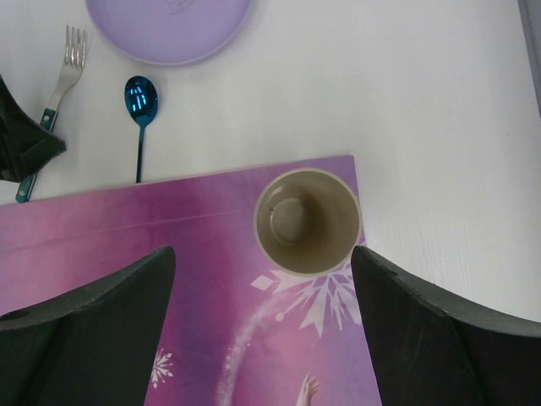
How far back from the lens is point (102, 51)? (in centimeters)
40.3 centimeters
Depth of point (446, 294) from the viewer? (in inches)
3.6 inches
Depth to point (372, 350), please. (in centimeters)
12.1 centimeters
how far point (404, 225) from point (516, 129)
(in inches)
7.3 inches
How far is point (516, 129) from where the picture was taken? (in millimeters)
405 millimeters
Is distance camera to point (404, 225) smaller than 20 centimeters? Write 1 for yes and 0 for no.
0
